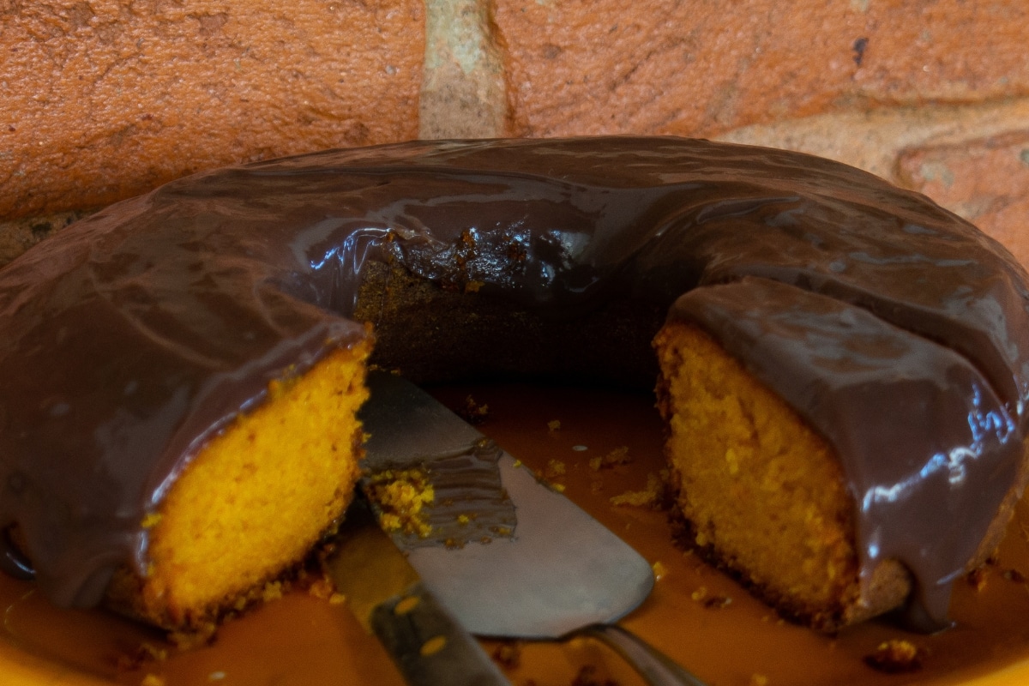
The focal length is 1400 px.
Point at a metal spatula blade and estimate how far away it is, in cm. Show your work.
Position in the image: (499, 541)
Endpoints: (367, 406), (610, 622)
Size in pixels = sqrt((610 - 367)^2 + (622 - 406)^2) = 325 px
Actual size: about 8.3 cm
Depth = focal length * actual size / size in pixels = 1400 * 8.3 / 325 = 35.8 cm
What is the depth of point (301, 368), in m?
0.339
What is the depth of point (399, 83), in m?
0.478
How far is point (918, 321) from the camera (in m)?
0.346
